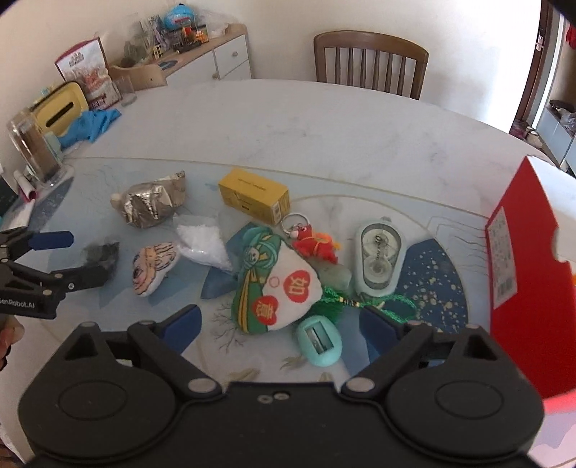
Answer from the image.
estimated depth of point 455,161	0.323m
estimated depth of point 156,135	0.421m
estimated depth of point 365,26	0.779m
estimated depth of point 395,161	0.324m
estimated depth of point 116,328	0.220m
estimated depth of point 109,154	0.411m
